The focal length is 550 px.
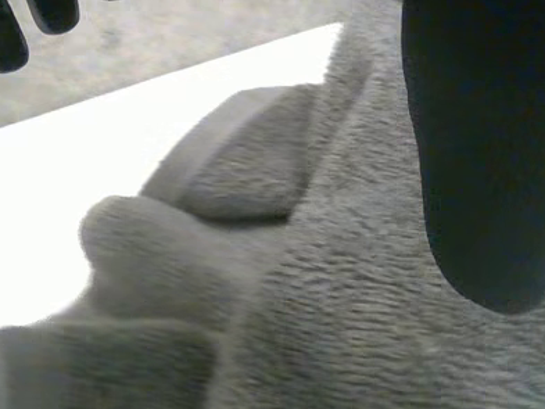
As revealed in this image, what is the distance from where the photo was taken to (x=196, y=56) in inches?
32.39

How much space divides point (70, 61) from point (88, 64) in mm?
26

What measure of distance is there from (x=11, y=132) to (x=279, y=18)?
1.590 feet

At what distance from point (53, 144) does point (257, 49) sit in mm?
426

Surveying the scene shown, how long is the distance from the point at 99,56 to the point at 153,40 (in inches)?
3.41

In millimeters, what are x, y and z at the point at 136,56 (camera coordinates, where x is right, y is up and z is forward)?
(-195, 213, 761)

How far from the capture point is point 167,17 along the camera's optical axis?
0.776 meters

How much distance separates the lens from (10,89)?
66.1 cm

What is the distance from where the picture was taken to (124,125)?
1.913 ft

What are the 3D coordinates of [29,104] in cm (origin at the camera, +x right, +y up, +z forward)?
(-31.7, 13.1, 68.1)

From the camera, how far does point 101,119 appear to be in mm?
614

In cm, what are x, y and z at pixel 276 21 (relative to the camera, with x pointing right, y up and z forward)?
(0.6, 30.7, 91.0)

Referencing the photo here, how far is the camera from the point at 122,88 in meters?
0.757

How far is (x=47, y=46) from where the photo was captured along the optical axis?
67.7cm

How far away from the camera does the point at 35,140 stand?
1.894 ft

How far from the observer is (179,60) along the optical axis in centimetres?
80.6
